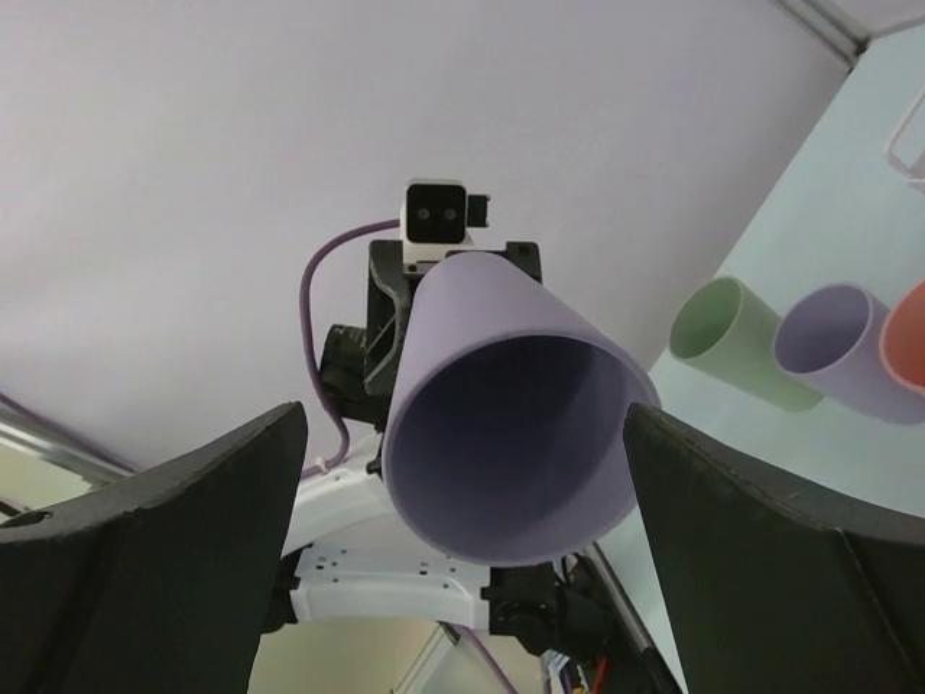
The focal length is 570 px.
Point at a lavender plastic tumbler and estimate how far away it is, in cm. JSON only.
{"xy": [827, 339], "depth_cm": 44.4}
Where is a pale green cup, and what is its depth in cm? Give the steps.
Pixel: (737, 318)
Opposite edges: (734, 386), (772, 310)
Span in pixels = sqrt((772 - 734)^2 + (386 - 310)^2) = 85 px
True span ≈ 7.2 cm
Depth = focal length * true span / span in pixels = 570 * 7.2 / 85 = 48.3 cm
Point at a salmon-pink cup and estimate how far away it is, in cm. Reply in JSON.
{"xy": [904, 328], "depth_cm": 33.0}
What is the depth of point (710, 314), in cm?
53.7
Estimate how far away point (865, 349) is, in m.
0.370
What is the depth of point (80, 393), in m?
0.765
